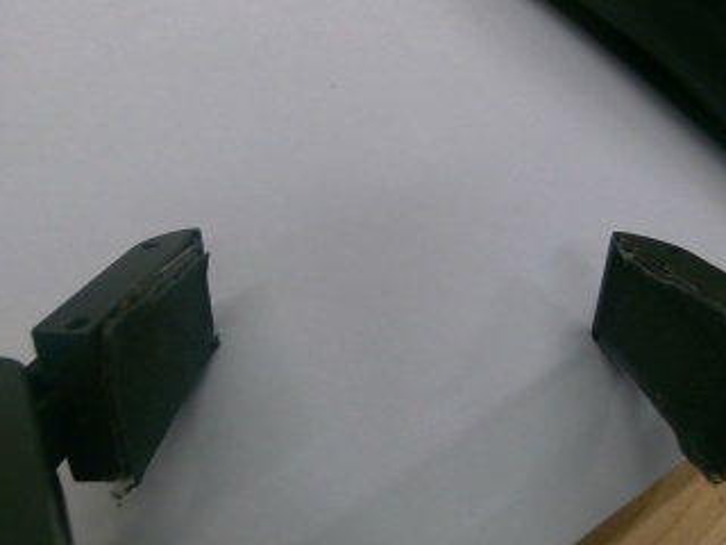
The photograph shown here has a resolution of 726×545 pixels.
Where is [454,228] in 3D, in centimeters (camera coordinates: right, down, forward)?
(2.2, -1.1, 12.0)

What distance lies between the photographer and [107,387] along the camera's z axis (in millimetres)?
64

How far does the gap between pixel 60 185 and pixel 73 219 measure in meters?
0.02

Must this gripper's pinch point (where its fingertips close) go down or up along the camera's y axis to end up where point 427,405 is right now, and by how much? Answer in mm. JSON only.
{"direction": "down", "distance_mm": 30}

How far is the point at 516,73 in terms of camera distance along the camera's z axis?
153mm

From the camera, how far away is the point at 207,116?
0.468 ft

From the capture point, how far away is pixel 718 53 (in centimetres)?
12.7

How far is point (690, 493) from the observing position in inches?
3.18

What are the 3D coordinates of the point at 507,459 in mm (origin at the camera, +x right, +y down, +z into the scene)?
(25, 32, 84)

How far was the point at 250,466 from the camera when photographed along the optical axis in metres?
0.09

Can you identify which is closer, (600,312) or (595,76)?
(600,312)

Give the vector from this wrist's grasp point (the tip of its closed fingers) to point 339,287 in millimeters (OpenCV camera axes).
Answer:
(-12, 8, 4)

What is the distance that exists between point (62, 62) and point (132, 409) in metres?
0.14

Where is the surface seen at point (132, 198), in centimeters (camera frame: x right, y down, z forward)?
(-5.5, -1.8, 11.8)

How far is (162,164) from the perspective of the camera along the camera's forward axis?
0.429 feet

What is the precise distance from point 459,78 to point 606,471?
11.7 centimetres

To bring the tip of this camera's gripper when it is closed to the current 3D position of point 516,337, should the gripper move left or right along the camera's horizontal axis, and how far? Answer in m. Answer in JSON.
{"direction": "right", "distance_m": 0.026}

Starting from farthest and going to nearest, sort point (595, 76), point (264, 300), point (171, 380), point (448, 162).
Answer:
point (595, 76), point (448, 162), point (264, 300), point (171, 380)

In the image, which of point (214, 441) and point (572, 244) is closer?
point (214, 441)

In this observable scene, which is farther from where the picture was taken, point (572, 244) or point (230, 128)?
point (230, 128)

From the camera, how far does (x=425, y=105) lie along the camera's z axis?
145 mm

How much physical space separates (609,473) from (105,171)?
0.13 m

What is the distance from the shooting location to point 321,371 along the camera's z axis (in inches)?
3.96

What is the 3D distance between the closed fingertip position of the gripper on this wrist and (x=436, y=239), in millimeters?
16

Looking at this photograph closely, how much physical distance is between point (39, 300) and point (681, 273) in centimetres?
12.0

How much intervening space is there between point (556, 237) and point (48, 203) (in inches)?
4.92

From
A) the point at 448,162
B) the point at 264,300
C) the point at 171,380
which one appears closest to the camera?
the point at 171,380
